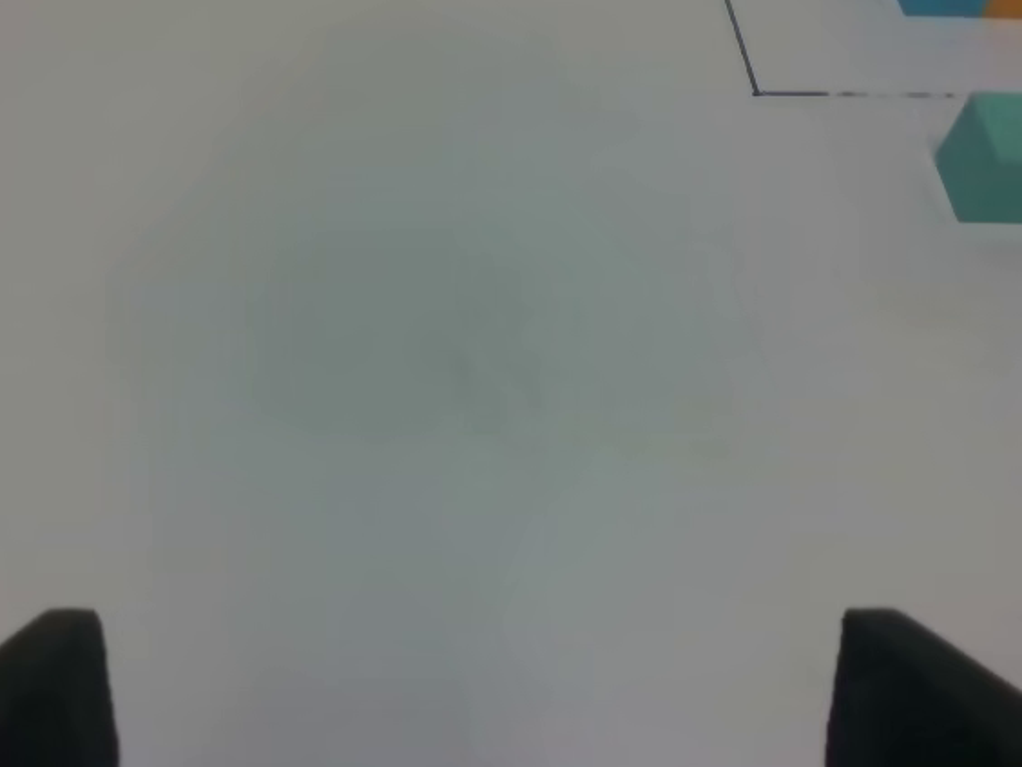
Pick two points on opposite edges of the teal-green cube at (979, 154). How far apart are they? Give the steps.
Actual size ≈ 5.6 cm
Opposite edges: (979, 95), (979, 222)
Size in pixels = 222 − 95 = 127 px
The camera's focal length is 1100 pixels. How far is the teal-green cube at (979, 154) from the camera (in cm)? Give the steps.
Distance from the camera = focal length × actual size ÷ size in pixels = 1100 × 5.6 ÷ 127 = 48.5 cm
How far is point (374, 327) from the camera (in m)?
0.429
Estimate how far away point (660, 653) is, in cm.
36.2
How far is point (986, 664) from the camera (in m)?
0.369
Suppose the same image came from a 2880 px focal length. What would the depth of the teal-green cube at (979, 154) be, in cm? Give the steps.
Distance from the camera = focal length × actual size ÷ size in pixels = 2880 × 5.6 ÷ 127 = 127.0 cm
